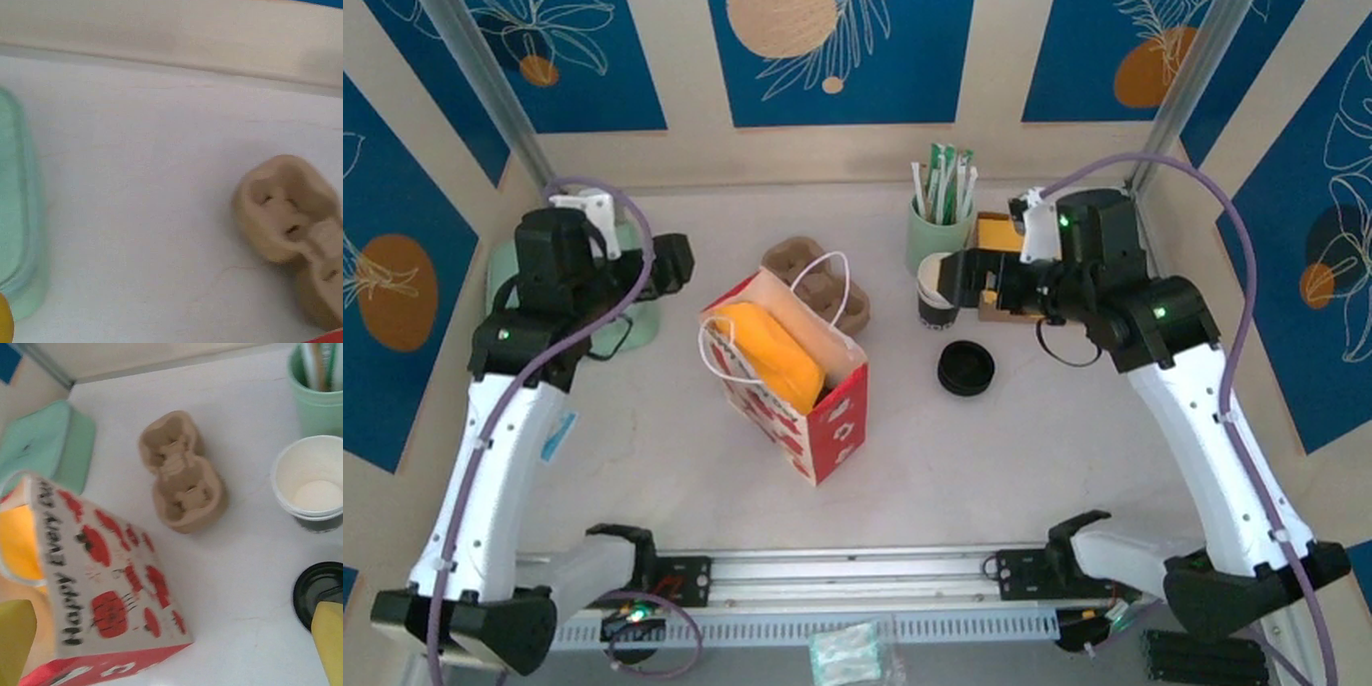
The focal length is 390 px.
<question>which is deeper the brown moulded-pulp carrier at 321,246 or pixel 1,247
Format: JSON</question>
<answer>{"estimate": "brown moulded-pulp carrier at 321,246"}</answer>
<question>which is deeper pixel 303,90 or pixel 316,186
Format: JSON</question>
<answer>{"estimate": "pixel 303,90"}</answer>
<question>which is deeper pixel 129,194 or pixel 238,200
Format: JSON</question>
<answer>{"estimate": "pixel 129,194"}</answer>
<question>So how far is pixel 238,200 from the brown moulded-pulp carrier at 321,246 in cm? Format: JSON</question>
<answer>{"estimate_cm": 9.6}</answer>
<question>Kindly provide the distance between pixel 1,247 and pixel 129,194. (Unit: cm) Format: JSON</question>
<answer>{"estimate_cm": 17.4}</answer>
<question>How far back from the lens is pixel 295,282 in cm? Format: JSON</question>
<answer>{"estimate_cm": 44.4}</answer>
